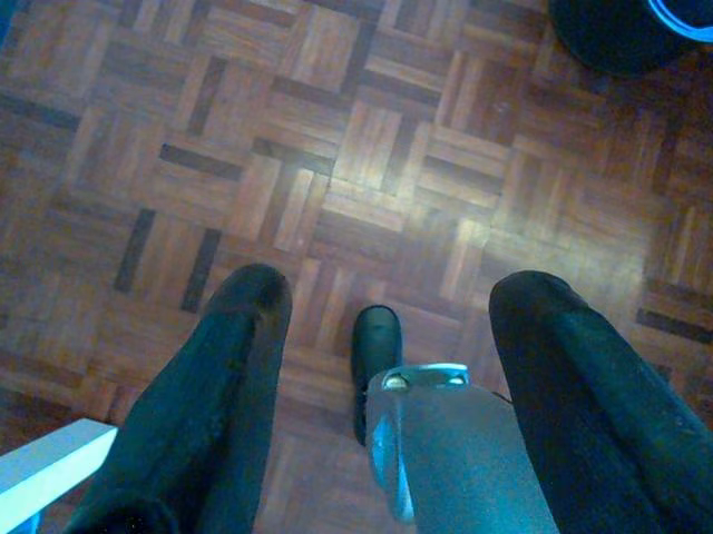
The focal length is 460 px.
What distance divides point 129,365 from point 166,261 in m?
0.16

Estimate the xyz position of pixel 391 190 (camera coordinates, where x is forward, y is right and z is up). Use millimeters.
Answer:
(675, 51, 114)

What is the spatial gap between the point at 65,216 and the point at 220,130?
255 millimetres

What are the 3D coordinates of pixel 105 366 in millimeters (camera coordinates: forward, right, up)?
(639, -360, -142)

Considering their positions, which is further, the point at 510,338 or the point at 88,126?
the point at 88,126

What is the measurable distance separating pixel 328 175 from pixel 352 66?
17.4 cm

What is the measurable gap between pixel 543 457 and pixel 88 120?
0.76m

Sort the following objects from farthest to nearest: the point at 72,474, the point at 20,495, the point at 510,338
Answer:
the point at 72,474 > the point at 20,495 > the point at 510,338

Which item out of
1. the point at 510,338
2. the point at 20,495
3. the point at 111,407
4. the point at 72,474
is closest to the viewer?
the point at 510,338

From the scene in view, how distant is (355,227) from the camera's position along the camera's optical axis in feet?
2.19

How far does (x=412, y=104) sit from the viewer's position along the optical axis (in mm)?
685

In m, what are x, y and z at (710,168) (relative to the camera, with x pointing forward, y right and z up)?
(0.712, 0.565, 0.158)

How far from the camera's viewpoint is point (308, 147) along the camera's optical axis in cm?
67.1

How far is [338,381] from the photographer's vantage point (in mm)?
654

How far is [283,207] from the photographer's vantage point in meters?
0.66

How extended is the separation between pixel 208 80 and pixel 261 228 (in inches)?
9.35

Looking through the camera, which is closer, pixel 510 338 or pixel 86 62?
pixel 510 338

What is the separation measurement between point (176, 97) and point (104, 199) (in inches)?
7.27

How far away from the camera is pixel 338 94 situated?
679 mm

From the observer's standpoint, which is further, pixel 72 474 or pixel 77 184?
pixel 77 184

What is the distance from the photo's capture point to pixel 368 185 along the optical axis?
673mm

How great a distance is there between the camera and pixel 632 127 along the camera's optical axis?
0.71 metres

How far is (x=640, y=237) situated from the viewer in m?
0.69
